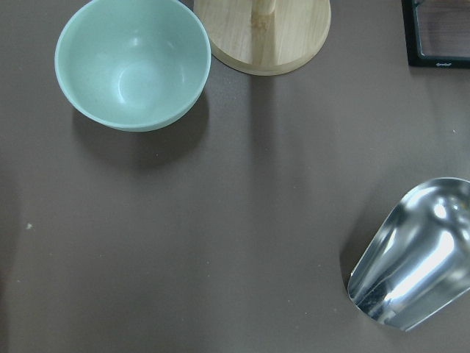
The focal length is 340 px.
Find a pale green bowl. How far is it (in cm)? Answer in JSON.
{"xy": [132, 63], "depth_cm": 34.8}
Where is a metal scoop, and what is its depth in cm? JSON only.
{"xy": [414, 258], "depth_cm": 31.1}
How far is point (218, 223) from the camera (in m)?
0.329
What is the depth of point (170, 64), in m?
0.346
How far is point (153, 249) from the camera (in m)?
0.321
